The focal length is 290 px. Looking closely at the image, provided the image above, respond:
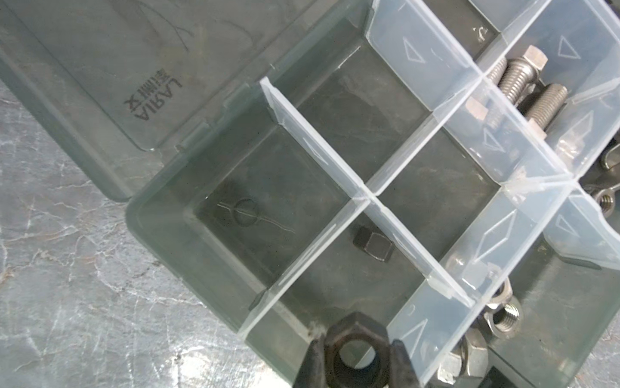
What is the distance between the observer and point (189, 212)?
0.561 ft

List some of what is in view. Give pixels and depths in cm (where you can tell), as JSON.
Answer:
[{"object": "held nut", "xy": [352, 364]}, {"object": "lone nut", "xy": [374, 245], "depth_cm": 15.1}]

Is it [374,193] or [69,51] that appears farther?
[69,51]

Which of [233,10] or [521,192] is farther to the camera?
[233,10]

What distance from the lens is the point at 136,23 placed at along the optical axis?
0.582 feet

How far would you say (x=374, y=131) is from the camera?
0.172 meters

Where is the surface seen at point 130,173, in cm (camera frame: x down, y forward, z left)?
(-1.0, 17.5, 9.5)

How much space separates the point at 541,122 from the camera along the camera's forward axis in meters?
0.155

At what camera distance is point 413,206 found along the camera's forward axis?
0.562 ft

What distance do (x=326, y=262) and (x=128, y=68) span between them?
5.88 inches

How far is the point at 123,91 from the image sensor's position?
6.95 inches

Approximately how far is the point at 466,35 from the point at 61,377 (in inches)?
11.53

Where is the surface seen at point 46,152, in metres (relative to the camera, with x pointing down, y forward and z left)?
(-0.021, 0.177, 0.136)

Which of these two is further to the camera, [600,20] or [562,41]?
[562,41]

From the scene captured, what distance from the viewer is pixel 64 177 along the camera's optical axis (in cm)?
17.7

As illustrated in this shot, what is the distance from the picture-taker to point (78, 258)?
0.175 m

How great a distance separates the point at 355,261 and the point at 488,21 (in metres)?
0.170

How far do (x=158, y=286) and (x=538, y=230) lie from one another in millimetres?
195
